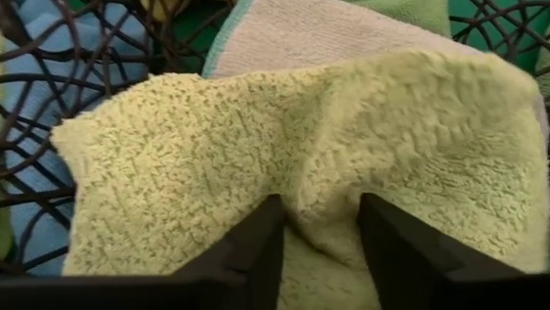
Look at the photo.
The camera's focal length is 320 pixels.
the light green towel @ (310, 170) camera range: 4 inches
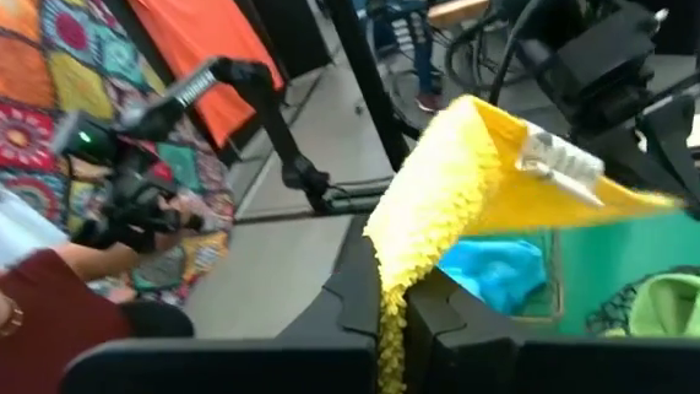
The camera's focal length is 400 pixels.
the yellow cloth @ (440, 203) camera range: 3 inches
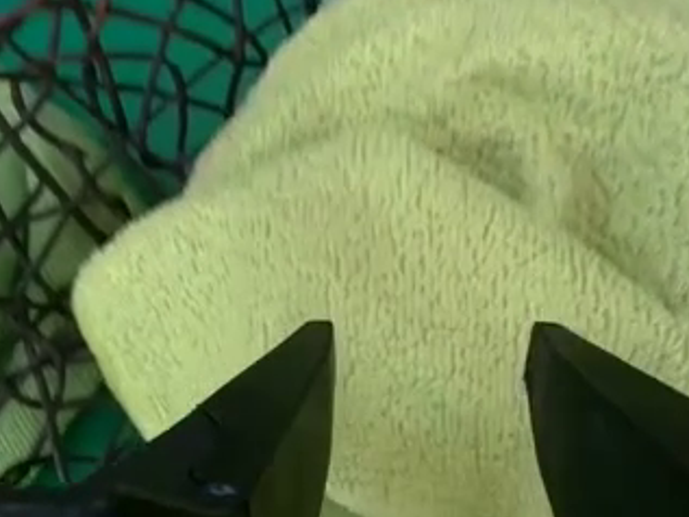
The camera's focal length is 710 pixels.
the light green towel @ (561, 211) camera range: 6 inches
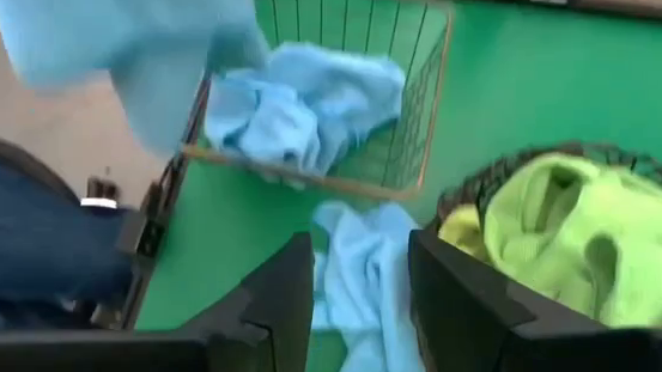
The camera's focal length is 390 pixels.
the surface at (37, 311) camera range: 23 inches
